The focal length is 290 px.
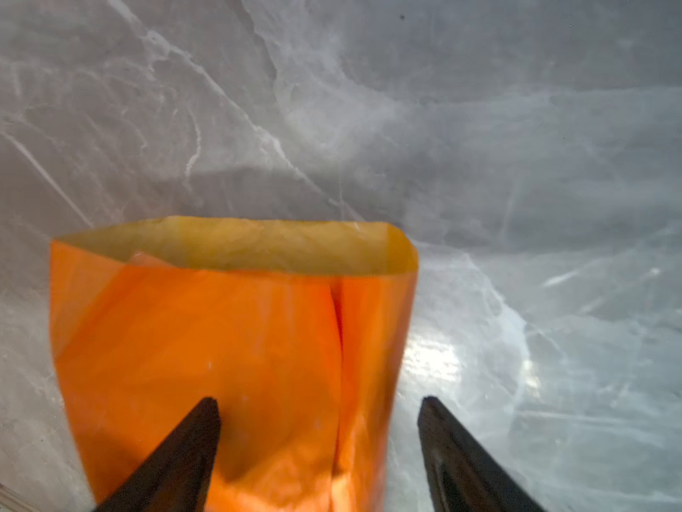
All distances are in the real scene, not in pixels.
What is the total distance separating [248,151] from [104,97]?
100 mm

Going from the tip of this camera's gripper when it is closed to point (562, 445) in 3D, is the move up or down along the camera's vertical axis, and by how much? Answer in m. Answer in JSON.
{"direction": "down", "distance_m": 0.034}

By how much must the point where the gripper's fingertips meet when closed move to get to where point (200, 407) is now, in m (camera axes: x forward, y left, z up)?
(-0.011, 0.036, 0.006)

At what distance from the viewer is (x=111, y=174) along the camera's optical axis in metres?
0.173

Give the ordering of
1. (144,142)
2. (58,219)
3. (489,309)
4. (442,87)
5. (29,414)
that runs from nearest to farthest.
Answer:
(442,87) → (489,309) → (144,142) → (58,219) → (29,414)

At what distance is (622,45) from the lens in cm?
9.9

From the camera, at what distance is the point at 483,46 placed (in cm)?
10.8

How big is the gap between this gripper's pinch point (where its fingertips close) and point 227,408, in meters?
0.033

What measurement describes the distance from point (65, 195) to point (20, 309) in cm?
15.7

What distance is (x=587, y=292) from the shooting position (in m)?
0.124

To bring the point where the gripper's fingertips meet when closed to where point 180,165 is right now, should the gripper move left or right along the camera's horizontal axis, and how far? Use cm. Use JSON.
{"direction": "left", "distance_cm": 8.5}

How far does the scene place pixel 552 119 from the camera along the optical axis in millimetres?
109

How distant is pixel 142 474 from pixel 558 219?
0.152 metres

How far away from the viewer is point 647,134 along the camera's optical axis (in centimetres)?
10.5

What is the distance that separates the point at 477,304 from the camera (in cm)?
13.6

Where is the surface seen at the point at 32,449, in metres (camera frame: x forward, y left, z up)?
(0.348, 0.406, -0.238)

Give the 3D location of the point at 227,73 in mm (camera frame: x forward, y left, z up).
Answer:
(134, 56, 83)

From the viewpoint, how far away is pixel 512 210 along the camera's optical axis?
0.399ft

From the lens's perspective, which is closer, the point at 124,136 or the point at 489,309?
the point at 489,309

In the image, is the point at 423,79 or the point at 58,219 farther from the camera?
the point at 58,219

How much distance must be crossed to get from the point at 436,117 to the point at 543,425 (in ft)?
0.464

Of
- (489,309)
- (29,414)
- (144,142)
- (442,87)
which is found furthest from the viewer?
(29,414)

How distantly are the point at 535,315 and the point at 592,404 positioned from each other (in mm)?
46

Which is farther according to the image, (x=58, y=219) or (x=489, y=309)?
(x=58, y=219)

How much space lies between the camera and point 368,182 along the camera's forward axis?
0.133 m

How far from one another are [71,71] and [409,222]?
215 mm

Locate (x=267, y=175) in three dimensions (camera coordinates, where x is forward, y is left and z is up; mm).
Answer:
(144, 38, 39)
